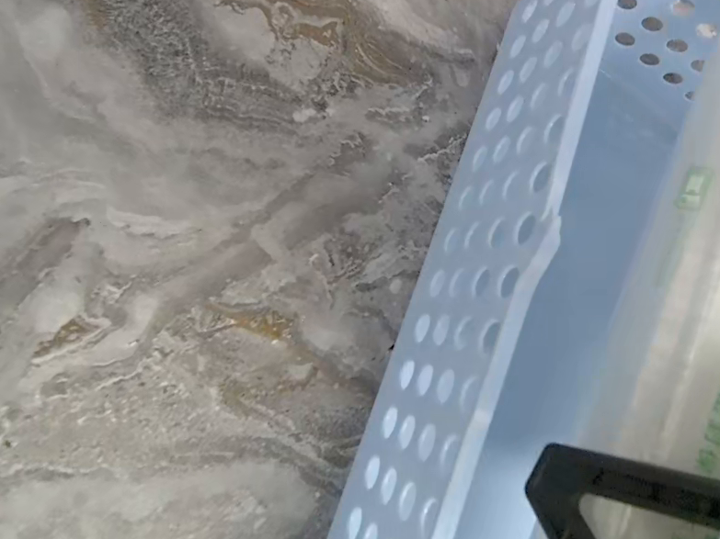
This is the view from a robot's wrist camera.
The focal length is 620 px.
From where this photo was taken, how far away is the surface at (138, 162)? -> 8.0 in.
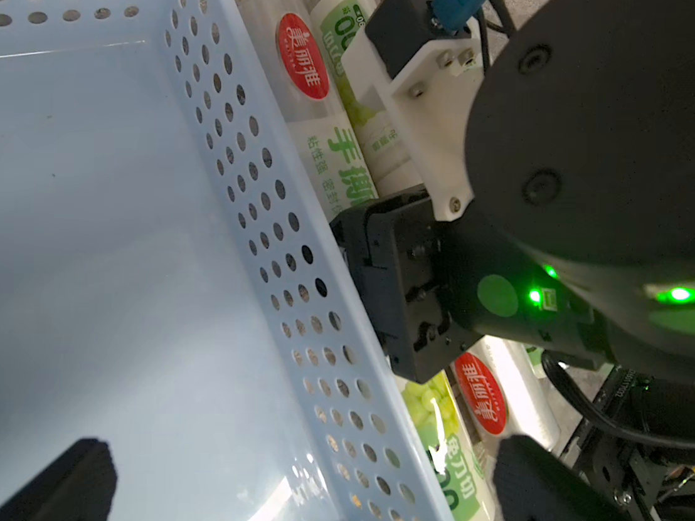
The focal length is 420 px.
From where this photo was taken, how far away is the surface at (165, 82)? -> 9.0 in.
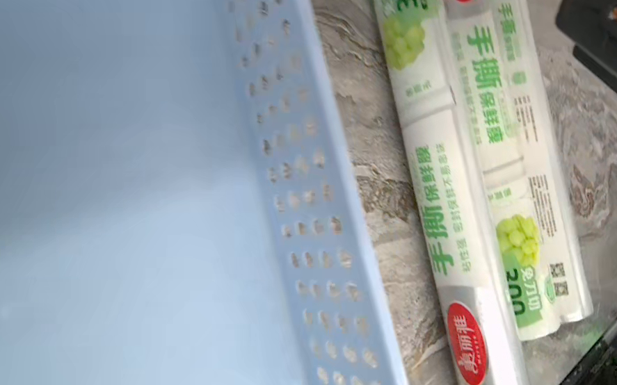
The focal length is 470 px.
From where this photo was taken, how far away is the surface at (287, 167)? -> 9.7 in.
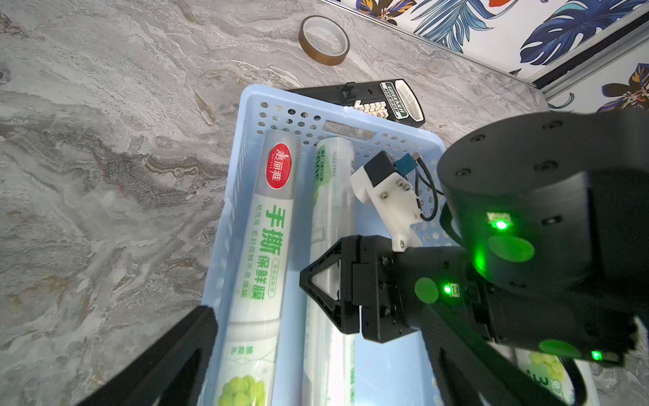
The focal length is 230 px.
From where this photo was taken, how far away is the surface at (522, 297)? -> 4.4 in.
